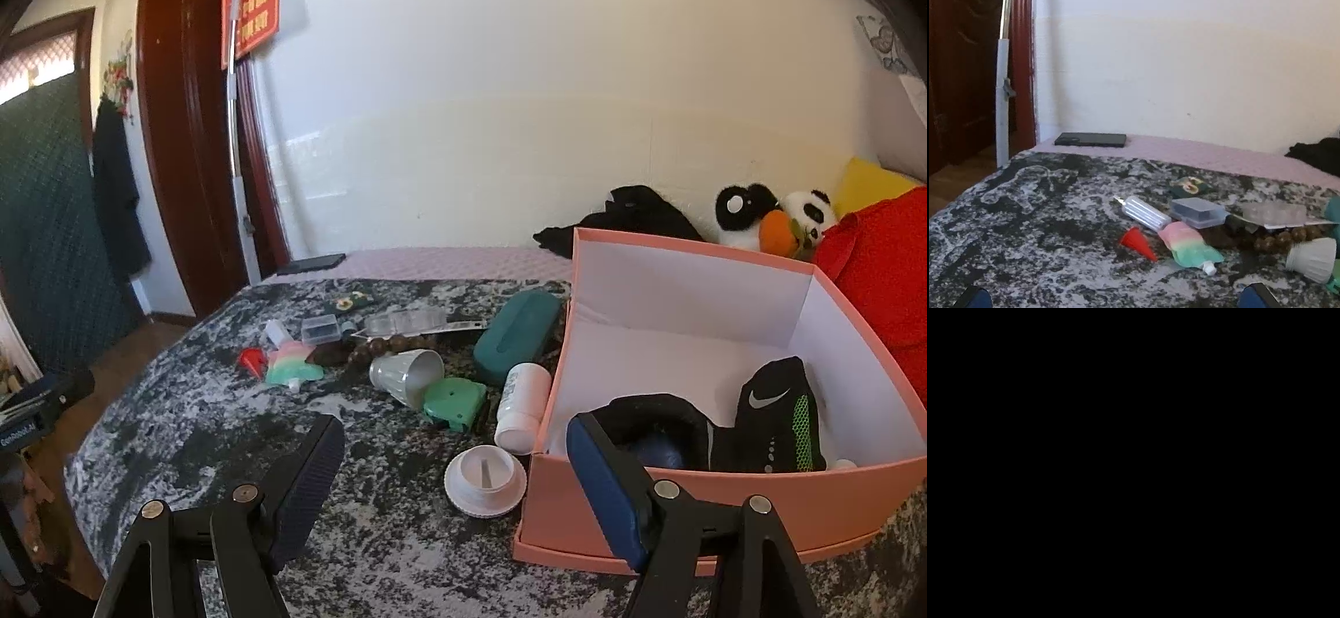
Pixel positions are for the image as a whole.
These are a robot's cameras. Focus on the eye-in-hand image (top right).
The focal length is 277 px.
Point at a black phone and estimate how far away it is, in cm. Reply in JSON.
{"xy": [1091, 139], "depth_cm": 68.6}
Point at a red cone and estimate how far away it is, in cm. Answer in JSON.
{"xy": [1137, 244], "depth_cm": 34.9}
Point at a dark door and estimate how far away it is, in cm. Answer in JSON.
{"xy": [952, 41], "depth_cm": 124.8}
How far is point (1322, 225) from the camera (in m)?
0.317
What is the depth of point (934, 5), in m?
1.054
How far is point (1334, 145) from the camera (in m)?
0.598
